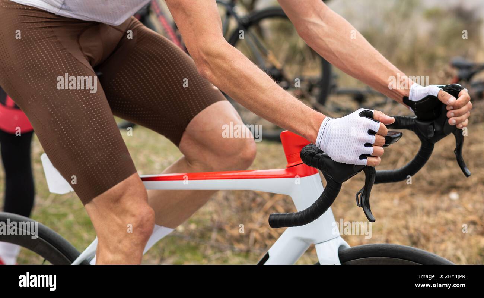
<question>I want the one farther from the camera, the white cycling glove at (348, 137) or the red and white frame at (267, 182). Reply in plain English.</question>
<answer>The red and white frame, by depth.</answer>
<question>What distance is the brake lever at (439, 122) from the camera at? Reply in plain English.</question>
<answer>Approximately 163 cm.</answer>
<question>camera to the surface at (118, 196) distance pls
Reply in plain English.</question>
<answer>That's 165 cm.</answer>
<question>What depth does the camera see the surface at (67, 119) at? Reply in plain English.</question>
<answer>The surface at (67, 119) sits about 162 cm away.</answer>
